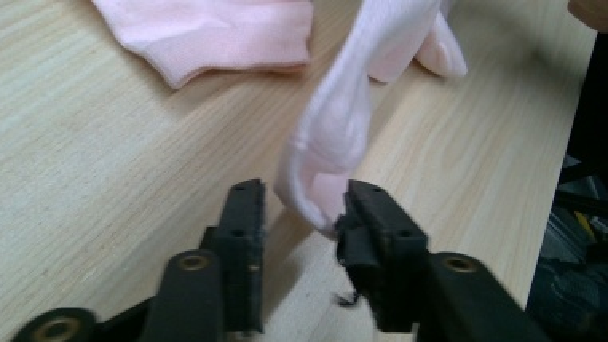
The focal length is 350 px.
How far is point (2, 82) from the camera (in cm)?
10.9
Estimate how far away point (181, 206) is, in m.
0.116
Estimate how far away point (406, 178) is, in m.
0.155
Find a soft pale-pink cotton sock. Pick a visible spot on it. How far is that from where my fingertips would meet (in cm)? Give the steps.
Where the fingertips would meet: pixel (304, 215), depth ≈ 11.4 cm
Soft pale-pink cotton sock: pixel (195, 35), depth ≈ 12.9 cm
Ahead = object depth - fingertip depth = 12.9 - 11.4 = 1.5 cm
Right of the fingertips ≈ -3.9 cm
Down from the fingertips ≈ -6.6 cm
Straight-line distance = sqrt(ahead^2 + right^2 + down^2) = sqrt(1.5^2 + (-3.9)^2 + (-6.6)^2) = 7.8 cm
